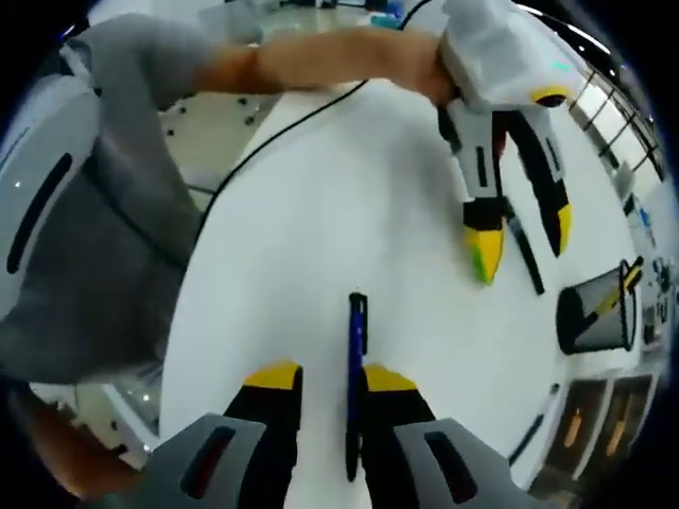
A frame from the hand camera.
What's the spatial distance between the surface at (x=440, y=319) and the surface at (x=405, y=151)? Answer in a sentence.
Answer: The distance separating the surface at (x=440, y=319) and the surface at (x=405, y=151) is roughly 159 mm.
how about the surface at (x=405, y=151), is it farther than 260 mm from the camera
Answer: no
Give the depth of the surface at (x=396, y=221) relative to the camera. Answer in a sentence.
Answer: Looking through the camera, the surface at (x=396, y=221) is about 169 mm away.
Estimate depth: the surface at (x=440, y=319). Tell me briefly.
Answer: The scene depth at the surface at (x=440, y=319) is 146 mm.
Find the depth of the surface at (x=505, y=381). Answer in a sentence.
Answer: The estimated depth of the surface at (x=505, y=381) from the camera is 128 mm.
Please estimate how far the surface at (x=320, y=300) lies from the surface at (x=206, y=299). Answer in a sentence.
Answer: The segment joining the surface at (x=320, y=300) and the surface at (x=206, y=299) has a length of 86 mm.
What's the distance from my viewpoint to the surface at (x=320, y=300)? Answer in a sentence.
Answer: From the viewpoint of this photo, the surface at (x=320, y=300) is 150 mm away.
